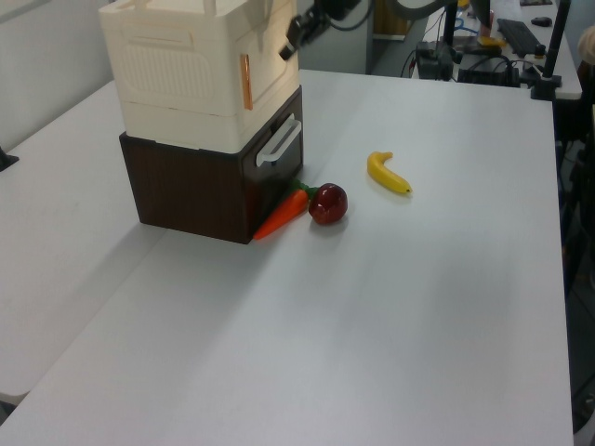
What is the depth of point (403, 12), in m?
0.85
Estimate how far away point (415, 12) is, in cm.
83.7
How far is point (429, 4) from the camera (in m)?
0.82
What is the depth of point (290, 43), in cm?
104.2
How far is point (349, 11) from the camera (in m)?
0.98
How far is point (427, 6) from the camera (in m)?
0.82
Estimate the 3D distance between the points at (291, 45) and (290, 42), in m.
0.007
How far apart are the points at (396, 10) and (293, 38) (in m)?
0.23
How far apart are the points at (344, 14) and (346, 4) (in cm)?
2.2
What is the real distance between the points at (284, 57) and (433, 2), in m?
0.33
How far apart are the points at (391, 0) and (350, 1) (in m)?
0.13
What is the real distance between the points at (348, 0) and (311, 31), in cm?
8.9
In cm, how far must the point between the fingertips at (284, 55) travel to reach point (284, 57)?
1.5
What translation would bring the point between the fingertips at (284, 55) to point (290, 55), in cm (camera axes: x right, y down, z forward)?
1.2, 0.4, -1.4
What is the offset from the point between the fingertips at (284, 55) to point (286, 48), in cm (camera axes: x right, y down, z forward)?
0.6, -0.5, -2.4
